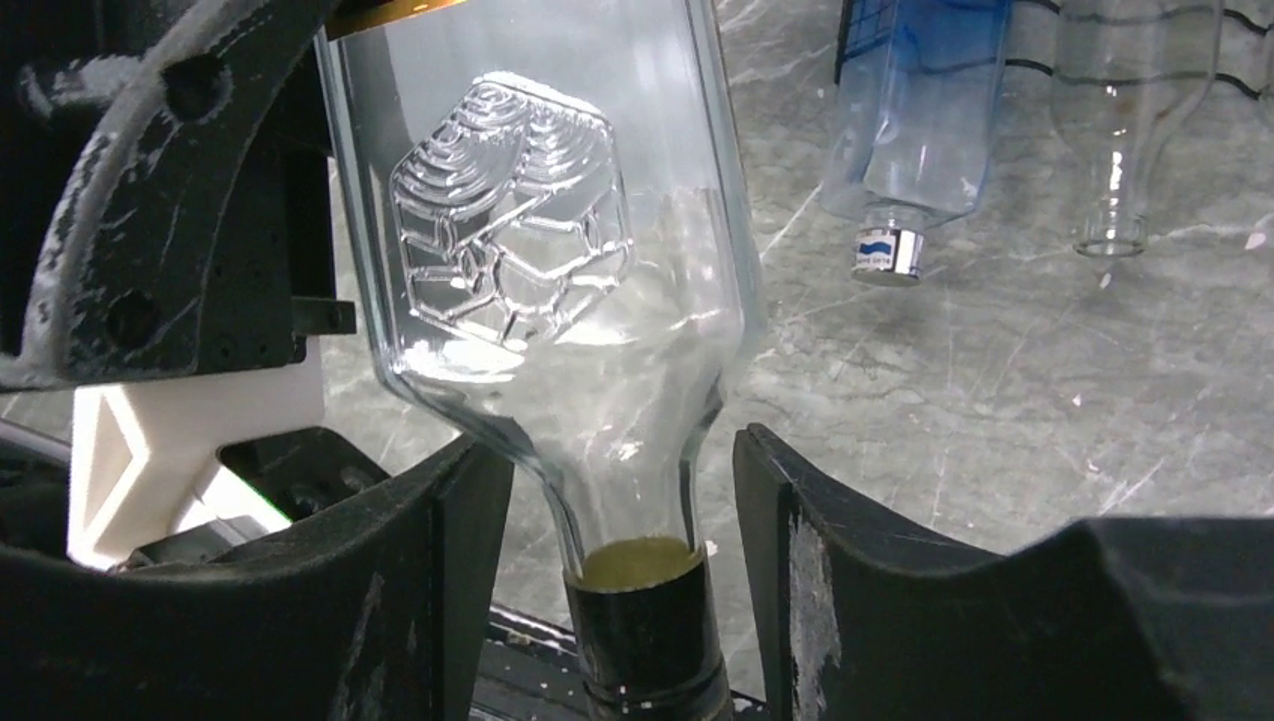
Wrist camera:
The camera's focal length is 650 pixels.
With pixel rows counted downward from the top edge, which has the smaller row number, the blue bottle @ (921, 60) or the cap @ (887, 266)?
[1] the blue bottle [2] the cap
1
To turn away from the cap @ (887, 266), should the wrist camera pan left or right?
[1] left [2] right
1
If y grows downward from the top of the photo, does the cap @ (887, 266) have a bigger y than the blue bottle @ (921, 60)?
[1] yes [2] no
1
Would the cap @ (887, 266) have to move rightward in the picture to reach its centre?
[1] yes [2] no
2
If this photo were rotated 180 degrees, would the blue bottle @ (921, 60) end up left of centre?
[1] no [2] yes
2
